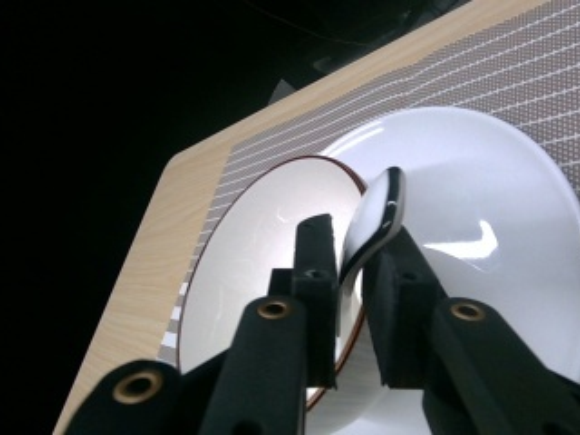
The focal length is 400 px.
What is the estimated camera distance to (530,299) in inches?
5.61

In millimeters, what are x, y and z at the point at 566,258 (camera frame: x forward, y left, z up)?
(136, -99, -15)

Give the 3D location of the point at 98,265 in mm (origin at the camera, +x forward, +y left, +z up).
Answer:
(1039, 494, -124)

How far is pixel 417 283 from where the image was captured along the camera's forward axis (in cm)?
7.0

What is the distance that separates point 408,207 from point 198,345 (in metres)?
0.124

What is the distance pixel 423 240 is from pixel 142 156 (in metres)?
1.080

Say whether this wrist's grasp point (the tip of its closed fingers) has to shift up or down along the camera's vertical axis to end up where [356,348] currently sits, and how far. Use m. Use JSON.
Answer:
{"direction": "down", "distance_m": 0.025}

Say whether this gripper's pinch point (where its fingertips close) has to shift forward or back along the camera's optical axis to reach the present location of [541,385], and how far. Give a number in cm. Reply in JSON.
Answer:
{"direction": "back", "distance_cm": 6.4}

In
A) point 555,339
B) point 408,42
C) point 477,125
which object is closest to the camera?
point 555,339

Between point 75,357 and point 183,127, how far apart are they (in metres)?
0.700

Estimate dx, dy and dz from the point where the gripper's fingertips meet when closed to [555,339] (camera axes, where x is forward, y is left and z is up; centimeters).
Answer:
(1.5, -7.5, -3.5)

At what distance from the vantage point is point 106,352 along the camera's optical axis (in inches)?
17.18

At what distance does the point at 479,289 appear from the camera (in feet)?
0.525

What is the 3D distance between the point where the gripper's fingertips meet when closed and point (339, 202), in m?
0.047

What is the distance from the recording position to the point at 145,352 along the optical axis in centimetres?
36.6

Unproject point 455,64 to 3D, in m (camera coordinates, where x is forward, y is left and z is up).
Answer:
(0.227, -0.098, 0.090)

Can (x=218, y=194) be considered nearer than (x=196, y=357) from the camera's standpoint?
No

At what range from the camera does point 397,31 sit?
141.4 centimetres

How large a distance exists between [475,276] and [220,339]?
0.116m

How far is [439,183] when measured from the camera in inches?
7.67

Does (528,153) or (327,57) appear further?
(327,57)

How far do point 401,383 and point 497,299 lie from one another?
0.328ft

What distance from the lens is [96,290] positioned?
1028mm

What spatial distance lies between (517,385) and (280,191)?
14.7cm

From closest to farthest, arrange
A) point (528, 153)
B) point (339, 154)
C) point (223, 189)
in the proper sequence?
point (528, 153)
point (339, 154)
point (223, 189)

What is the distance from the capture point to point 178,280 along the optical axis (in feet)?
1.244

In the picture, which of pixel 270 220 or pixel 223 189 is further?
pixel 223 189
